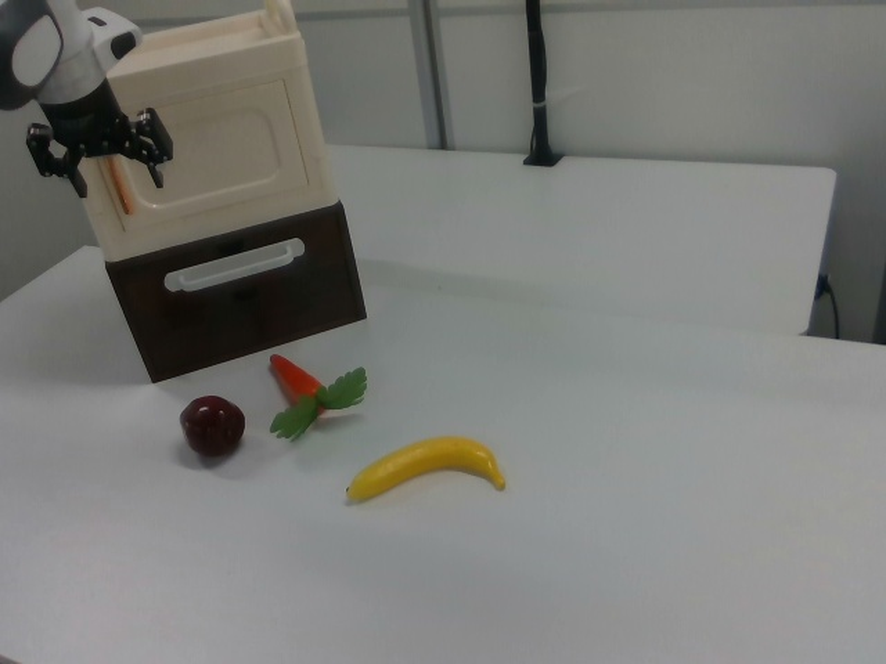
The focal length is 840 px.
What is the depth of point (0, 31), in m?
0.717
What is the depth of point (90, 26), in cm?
86.7
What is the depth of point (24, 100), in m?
0.762
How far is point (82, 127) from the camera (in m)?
0.899
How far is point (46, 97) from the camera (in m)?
0.853
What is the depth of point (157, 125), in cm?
96.6
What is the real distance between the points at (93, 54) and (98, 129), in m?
0.086
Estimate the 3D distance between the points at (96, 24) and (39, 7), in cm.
12.7
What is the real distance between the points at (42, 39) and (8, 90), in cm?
5.7
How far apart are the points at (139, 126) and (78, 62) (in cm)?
12.1
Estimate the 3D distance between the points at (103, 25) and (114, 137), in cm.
12.5
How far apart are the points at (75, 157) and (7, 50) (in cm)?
24.4
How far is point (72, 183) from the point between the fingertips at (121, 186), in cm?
5.5
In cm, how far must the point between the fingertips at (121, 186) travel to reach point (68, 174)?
6.3
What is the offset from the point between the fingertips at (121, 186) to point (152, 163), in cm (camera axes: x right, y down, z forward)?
5.2, -2.0, -3.8
